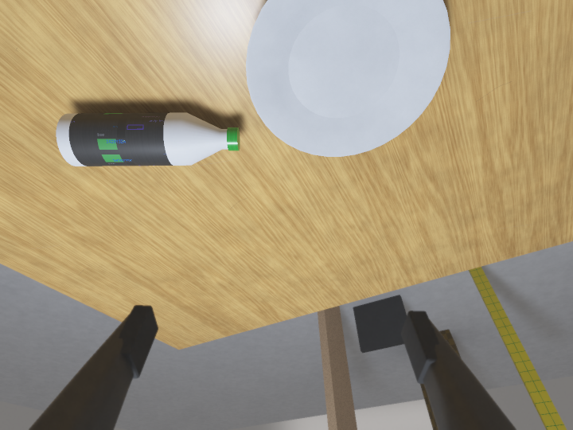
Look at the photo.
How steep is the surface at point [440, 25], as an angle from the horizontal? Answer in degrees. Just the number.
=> 26
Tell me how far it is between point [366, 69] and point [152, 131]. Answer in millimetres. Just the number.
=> 268
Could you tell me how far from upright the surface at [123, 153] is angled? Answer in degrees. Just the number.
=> 86
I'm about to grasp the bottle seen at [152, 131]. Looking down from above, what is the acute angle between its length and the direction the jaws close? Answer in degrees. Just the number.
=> 1
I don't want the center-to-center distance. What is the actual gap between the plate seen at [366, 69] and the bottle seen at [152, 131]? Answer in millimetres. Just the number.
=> 31
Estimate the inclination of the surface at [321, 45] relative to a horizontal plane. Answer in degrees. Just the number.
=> 0
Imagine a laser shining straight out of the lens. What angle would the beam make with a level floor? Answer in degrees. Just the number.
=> 44
